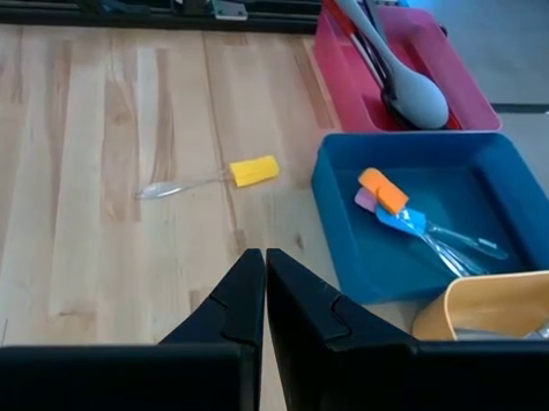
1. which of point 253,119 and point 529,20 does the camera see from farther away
Point 529,20.
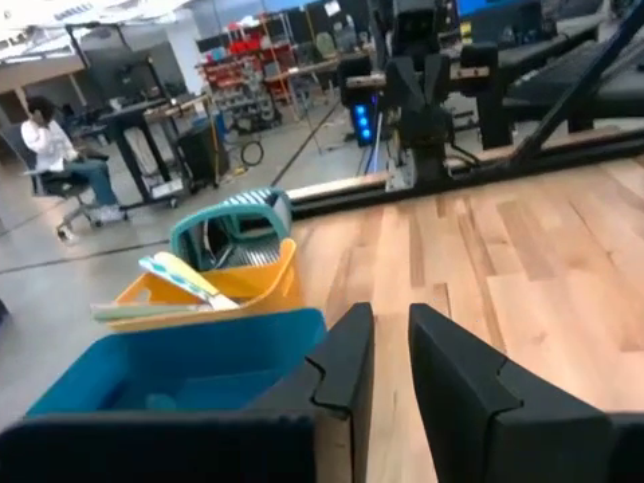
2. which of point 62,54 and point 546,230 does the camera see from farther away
Point 62,54.
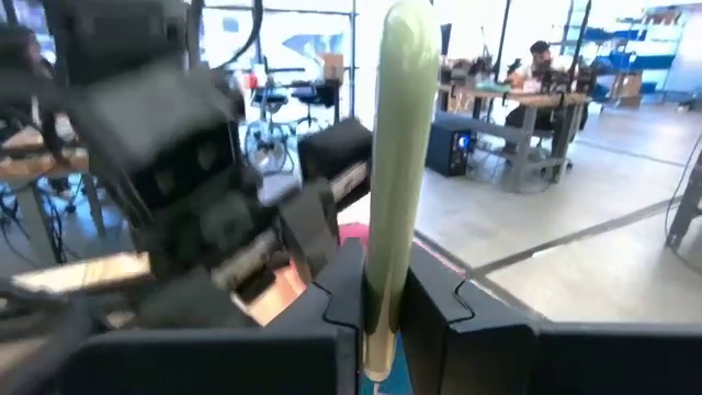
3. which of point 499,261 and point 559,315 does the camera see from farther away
Point 499,261.
